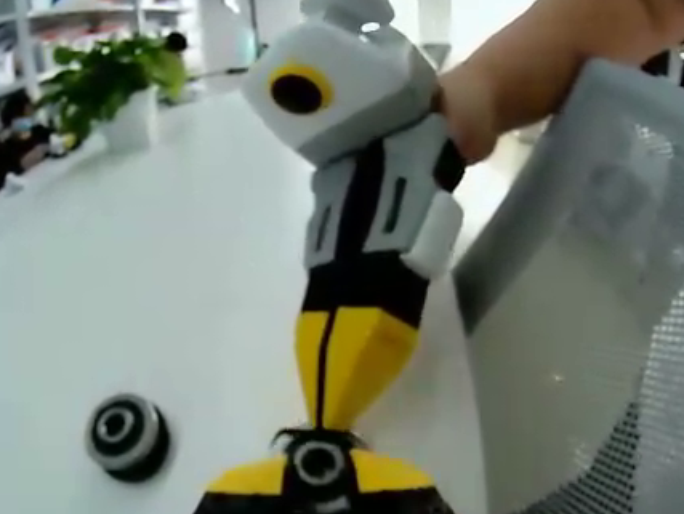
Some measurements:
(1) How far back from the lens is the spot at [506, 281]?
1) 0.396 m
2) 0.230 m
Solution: 2
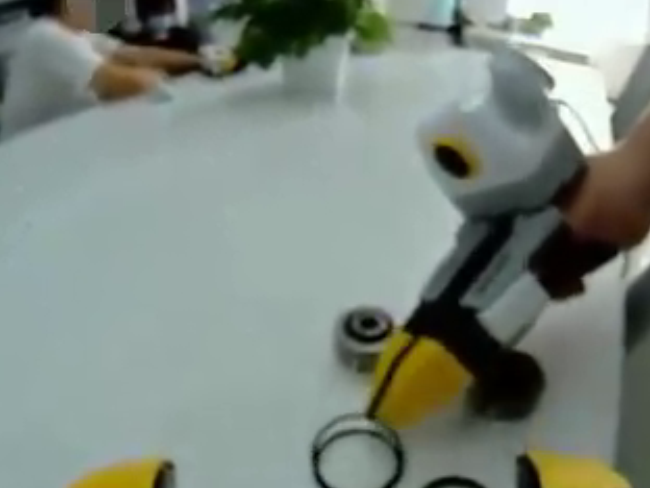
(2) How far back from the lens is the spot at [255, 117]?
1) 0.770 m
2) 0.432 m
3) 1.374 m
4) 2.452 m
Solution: 1
